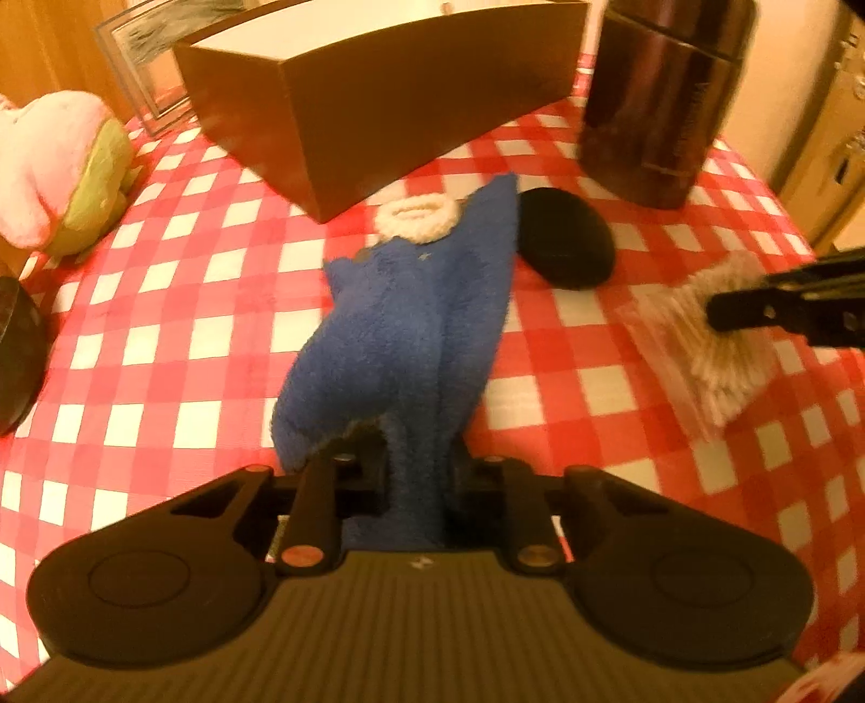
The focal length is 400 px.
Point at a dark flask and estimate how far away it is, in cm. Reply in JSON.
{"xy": [665, 98], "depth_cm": 19.0}
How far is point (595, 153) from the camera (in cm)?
26.9
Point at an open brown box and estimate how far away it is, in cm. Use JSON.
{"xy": [411, 125], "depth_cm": 24.9}
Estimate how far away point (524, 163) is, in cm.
29.2
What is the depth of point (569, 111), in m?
0.348
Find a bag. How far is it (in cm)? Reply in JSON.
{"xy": [709, 357], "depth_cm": 16.9}
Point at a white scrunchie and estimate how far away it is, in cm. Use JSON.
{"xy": [417, 219], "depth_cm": 23.6}
